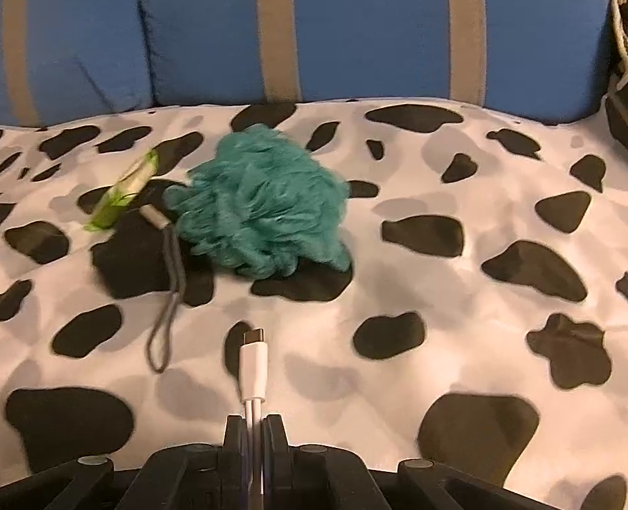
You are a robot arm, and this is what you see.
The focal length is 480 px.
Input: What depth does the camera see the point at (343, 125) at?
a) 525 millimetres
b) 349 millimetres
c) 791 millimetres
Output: a
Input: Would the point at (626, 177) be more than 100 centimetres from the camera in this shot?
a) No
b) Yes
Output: a
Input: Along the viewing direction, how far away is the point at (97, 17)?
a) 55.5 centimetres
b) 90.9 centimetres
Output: a
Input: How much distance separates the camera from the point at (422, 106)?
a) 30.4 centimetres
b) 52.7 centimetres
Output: b
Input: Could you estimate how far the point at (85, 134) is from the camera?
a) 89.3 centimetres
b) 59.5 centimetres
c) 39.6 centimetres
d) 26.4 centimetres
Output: b
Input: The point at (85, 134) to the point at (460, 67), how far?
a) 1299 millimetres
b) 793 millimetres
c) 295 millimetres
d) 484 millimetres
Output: d
